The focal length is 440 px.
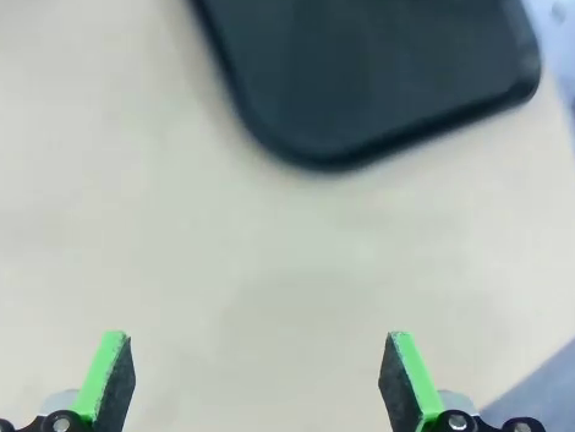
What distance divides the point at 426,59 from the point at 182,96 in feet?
0.562

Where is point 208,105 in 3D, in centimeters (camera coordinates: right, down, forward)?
(-4.7, -6.7, 26.1)

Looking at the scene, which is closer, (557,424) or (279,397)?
(279,397)

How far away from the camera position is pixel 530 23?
31.8cm

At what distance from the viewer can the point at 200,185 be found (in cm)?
26.2

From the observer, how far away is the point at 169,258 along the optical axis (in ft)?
0.854

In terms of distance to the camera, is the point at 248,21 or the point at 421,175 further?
the point at 421,175

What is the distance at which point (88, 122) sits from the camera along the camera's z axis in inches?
9.51

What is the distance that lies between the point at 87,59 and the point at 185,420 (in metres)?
0.241

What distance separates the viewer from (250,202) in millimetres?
271

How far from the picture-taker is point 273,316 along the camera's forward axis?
281 mm

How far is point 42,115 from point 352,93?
0.195 meters

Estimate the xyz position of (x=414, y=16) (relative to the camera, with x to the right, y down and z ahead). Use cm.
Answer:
(9.3, -14.4, 29.1)

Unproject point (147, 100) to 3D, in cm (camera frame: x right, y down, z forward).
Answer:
(-8.3, -7.0, 25.0)

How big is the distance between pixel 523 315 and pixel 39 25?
0.429 m

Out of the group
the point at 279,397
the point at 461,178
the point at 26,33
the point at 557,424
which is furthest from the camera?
the point at 557,424

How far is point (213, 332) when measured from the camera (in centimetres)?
27.1

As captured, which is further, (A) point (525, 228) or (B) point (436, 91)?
(A) point (525, 228)

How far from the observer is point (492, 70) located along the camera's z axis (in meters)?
0.311

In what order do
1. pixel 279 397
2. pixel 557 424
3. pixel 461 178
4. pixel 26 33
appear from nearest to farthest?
pixel 26 33 → pixel 279 397 → pixel 461 178 → pixel 557 424

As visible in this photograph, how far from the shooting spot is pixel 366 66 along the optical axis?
28.2 centimetres

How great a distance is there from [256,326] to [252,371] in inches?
1.26

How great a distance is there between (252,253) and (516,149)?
23.0 cm
